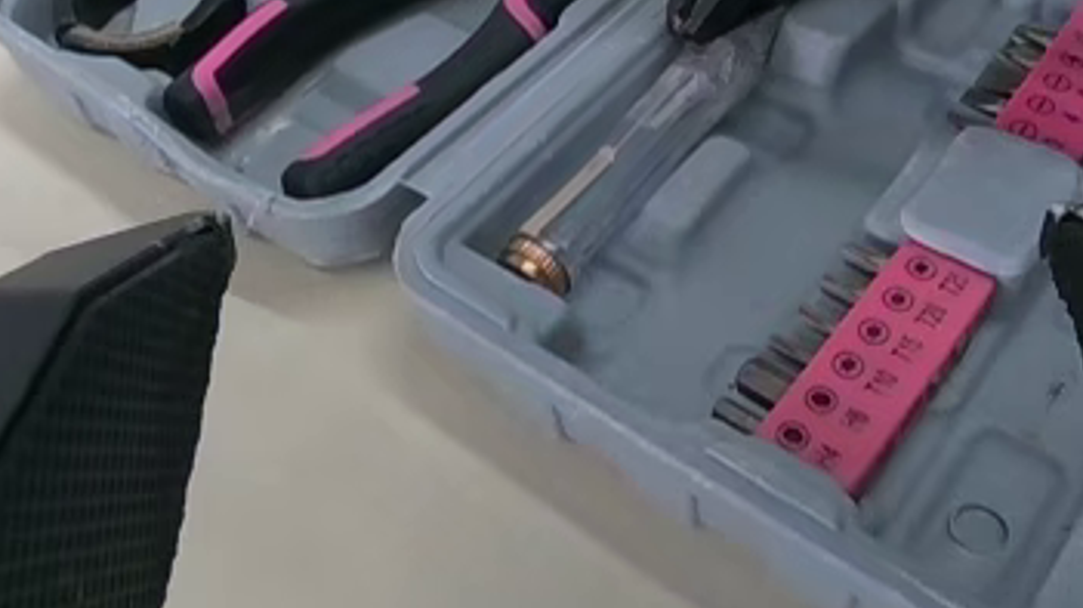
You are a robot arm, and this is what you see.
Does the pink bit strip at (893, 350) measure less than 30 mm from side to side? (yes/no)
yes
What's the as-the-crow-flies distance from the moulded grey plastic case at (988, 557) to the pink bit strip at (893, 350) in millimeters? Tell me briefly.
About 31 mm.
camera to the pink bit strip at (893, 350) distance pls
Measure in millimeters. Tell me briefly.
Roughly 182 mm.
